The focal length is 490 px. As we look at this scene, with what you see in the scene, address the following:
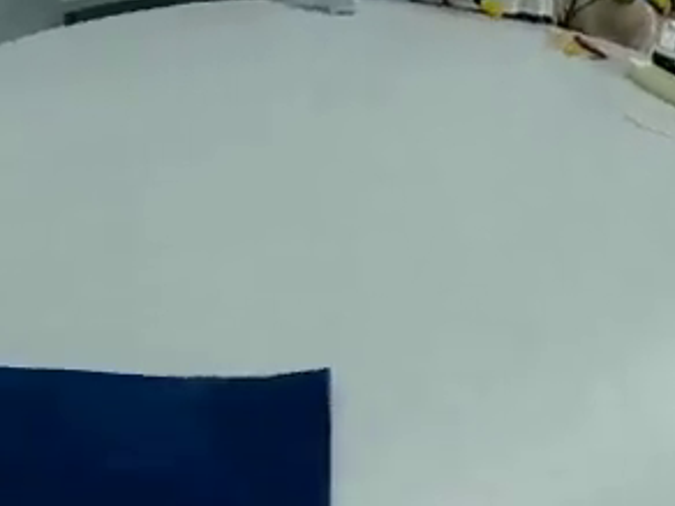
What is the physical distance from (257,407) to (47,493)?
0.224ft

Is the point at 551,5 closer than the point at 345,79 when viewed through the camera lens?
No

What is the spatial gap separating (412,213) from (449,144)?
0.103 meters

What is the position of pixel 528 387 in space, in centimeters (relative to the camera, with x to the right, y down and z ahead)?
(7.1, 4.6, 16.4)

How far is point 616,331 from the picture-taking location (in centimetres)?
19.4

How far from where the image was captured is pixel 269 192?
0.819ft

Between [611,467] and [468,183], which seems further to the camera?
[468,183]

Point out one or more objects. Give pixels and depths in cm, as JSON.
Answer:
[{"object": "blue sleeve", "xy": [8, 493], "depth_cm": 10.1}]

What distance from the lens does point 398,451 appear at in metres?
0.139

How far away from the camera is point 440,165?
295 millimetres

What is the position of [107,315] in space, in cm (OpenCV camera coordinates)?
(-8.8, 2.2, 17.2)

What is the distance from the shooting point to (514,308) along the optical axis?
0.646ft

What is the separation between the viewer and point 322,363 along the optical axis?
16.3cm

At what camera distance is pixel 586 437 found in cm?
14.8

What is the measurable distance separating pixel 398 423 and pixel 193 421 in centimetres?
6.4

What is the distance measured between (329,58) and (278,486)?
17.40 inches

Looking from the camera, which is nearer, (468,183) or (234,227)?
(234,227)

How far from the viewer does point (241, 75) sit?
0.414 m
